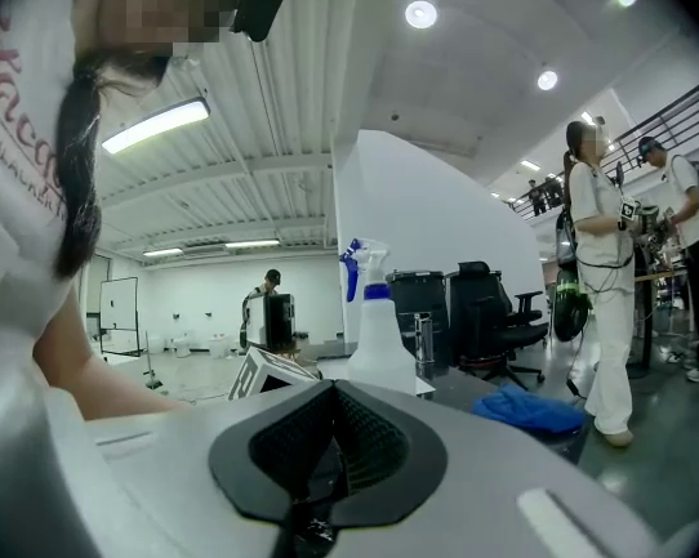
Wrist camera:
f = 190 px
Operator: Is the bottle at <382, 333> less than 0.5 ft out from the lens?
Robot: No.
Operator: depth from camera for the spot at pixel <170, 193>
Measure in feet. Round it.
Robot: Approx. 7 ft.
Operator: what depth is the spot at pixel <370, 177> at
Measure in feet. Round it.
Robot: Approx. 8 ft.
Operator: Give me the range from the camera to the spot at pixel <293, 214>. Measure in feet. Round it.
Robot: Approx. 11 ft.
